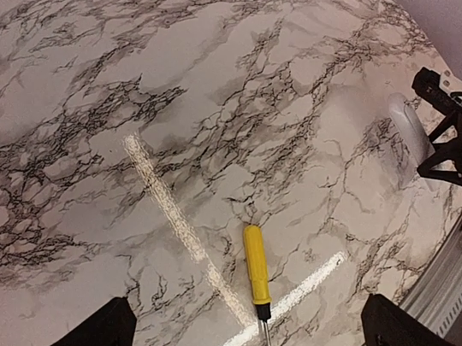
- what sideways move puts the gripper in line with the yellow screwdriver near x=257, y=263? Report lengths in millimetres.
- Maybe 10mm right.
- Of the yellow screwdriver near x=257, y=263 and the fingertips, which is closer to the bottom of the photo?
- The fingertips are closer to the bottom edge than the yellow screwdriver near x=257, y=263.
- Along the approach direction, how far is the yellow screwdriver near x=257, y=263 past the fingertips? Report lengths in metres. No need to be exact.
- Something like 0.15m.
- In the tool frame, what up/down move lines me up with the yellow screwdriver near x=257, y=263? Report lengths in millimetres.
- Move 114mm down.
